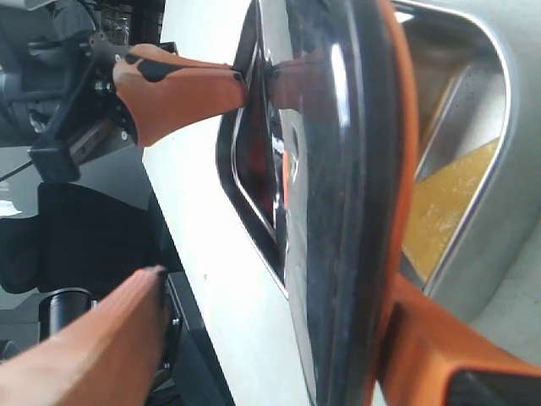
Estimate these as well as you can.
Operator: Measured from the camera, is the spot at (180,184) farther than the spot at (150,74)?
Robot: yes
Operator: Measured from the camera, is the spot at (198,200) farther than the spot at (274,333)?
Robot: yes
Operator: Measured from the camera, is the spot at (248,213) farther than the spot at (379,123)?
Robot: yes
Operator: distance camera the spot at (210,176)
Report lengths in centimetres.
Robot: 52.1 centimetres
